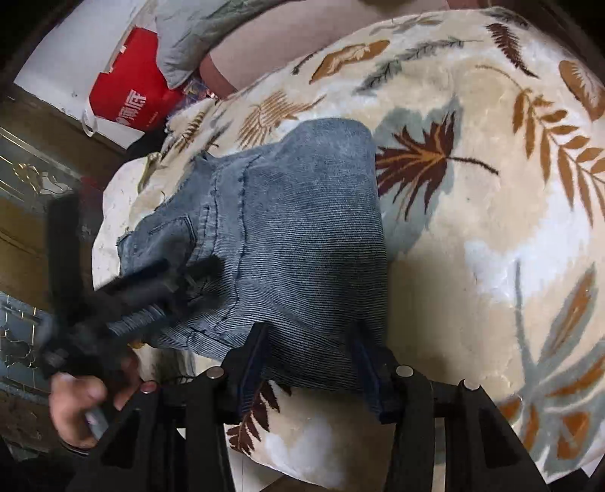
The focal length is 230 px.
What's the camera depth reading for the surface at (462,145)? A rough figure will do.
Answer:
around 12 centimetres
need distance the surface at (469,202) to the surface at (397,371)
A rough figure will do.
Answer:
around 11 centimetres
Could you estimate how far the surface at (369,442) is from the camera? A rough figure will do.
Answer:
around 10 centimetres
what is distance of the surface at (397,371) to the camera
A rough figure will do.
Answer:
around 7 centimetres
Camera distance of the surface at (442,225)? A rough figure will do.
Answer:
around 12 centimetres
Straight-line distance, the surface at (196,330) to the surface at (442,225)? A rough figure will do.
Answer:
around 19 centimetres
